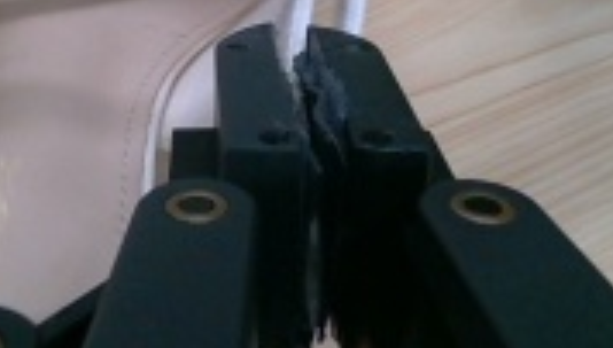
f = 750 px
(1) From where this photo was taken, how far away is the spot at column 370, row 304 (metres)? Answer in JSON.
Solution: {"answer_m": 0.09}
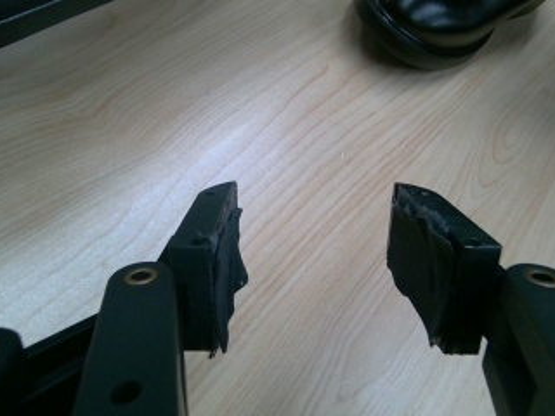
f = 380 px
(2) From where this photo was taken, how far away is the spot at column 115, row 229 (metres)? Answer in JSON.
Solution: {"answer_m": 0.17}
